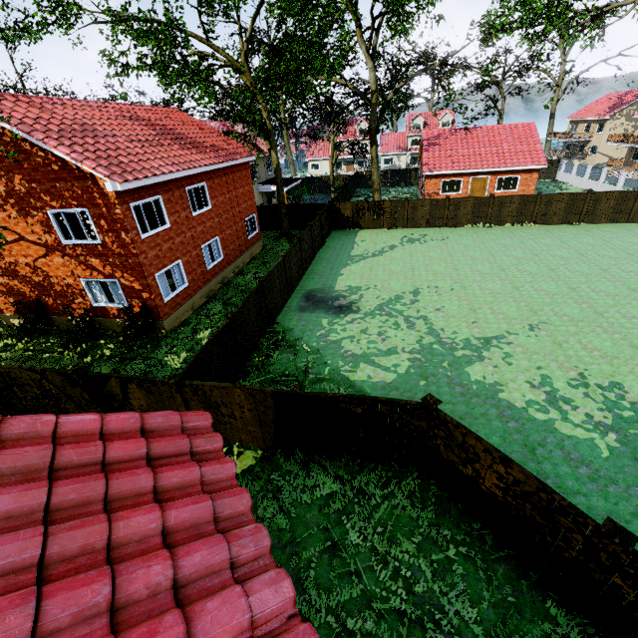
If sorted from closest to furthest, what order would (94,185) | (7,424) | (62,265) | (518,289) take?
(7,424) → (94,185) → (62,265) → (518,289)

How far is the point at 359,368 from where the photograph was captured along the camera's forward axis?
1198 centimetres

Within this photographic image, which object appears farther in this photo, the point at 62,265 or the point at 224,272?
the point at 224,272

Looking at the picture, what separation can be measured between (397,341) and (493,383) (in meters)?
3.86

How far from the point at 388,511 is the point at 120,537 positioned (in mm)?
6057

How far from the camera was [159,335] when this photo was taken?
591 inches

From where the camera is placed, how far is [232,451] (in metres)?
9.20

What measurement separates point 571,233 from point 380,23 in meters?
24.5

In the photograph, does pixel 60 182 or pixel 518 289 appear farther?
pixel 518 289

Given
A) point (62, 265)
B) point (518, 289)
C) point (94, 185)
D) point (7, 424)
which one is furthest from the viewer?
point (518, 289)

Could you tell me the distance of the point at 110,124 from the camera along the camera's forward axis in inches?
583

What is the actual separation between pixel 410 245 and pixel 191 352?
17.2 m

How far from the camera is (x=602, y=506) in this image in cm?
722

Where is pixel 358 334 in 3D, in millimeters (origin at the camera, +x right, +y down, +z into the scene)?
(1724, 677, 13969)

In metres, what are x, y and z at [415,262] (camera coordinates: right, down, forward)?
(6.25, -3.66, 20.72)

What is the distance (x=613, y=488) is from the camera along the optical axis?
7.55m

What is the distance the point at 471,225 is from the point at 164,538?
95.1 ft

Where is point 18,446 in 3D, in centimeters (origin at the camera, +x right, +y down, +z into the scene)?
(-344, 145, 365)

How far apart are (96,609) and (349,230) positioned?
2822cm

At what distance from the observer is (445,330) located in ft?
45.0

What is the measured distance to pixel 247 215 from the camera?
2300 centimetres

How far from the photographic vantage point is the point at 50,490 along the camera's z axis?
127 inches

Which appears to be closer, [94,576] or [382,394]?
[94,576]
